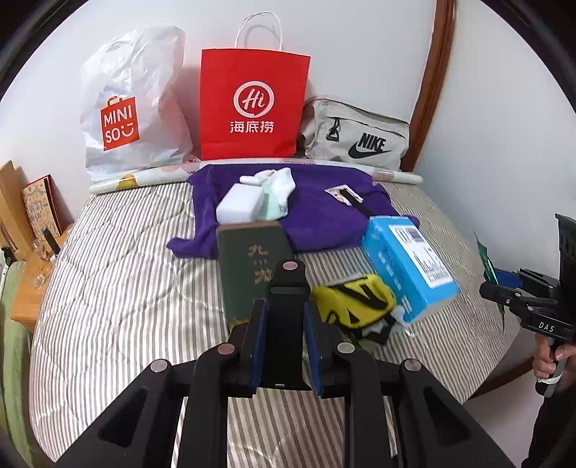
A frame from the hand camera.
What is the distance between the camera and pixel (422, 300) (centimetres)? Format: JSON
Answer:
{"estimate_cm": 22.1}
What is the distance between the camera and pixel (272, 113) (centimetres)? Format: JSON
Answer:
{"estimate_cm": 41.9}
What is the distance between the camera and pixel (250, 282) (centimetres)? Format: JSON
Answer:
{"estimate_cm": 19.8}
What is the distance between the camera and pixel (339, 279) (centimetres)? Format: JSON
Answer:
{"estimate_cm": 29.8}
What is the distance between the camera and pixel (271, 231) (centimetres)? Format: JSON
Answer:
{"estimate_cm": 25.0}
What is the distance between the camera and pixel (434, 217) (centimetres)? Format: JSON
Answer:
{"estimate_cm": 48.6}
